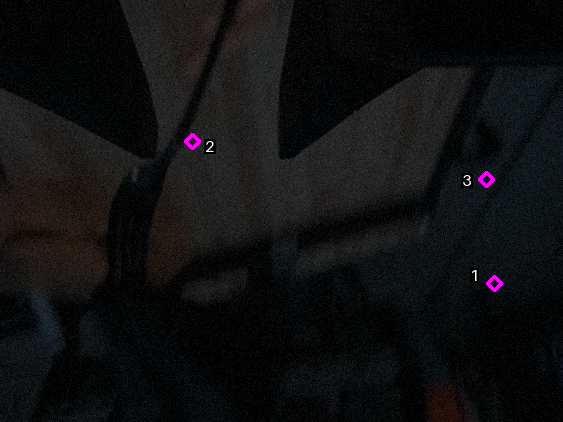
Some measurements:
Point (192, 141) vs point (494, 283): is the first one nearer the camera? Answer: Yes.
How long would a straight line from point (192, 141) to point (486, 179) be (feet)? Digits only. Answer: 8.1
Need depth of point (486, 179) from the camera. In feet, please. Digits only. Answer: 8.3
